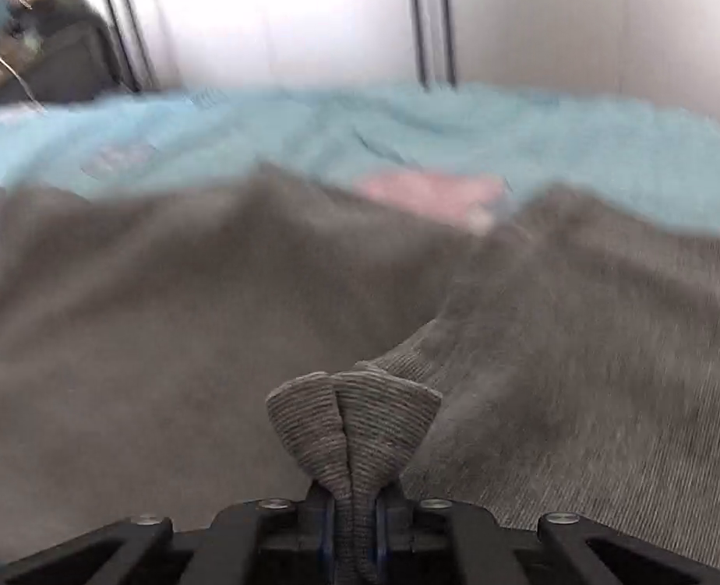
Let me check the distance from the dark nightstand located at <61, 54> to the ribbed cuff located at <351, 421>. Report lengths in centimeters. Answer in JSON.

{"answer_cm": 152.0}

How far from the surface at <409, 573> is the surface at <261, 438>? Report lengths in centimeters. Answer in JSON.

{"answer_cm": 14.4}

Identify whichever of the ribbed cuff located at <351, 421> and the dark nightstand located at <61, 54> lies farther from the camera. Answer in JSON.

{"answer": "dark nightstand"}

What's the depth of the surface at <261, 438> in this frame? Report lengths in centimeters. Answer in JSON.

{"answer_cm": 22.3}

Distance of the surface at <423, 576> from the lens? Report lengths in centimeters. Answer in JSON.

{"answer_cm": 8.7}

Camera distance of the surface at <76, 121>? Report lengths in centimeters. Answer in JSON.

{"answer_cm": 63.5}

